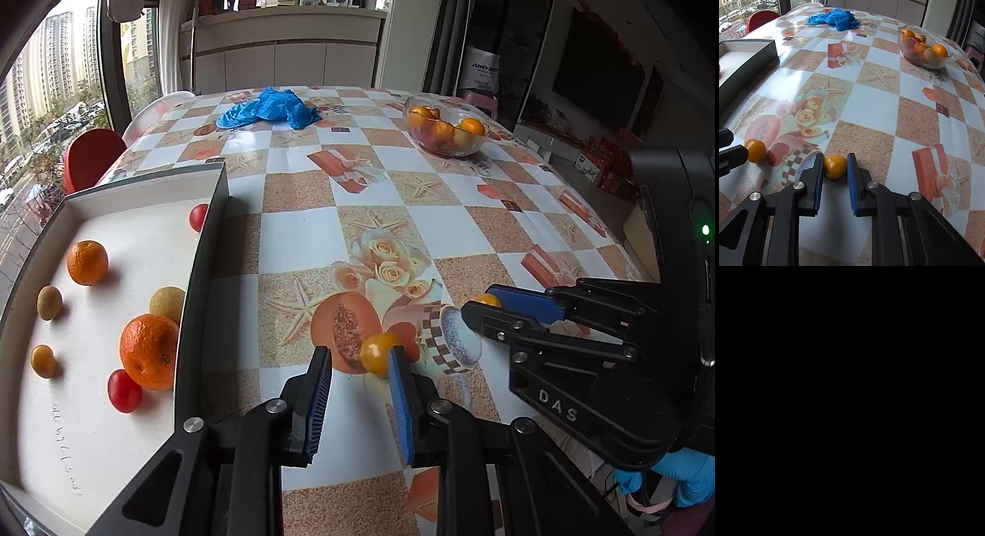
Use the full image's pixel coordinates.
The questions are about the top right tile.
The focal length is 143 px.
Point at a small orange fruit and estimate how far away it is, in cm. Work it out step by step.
Location: (835, 166)
Edge pixels: (835, 154), (835, 179)
Apparent span = 179 − 154 = 25 px
Real span ≈ 2.0 cm
Distance from the camera = focal length × real span / apparent span = 143 × 2.0 / 25 = 11.4 cm
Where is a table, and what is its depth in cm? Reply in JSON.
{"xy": [884, 112], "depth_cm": 16.1}
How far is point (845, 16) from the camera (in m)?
0.307
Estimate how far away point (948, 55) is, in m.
0.183
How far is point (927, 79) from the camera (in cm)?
20.4
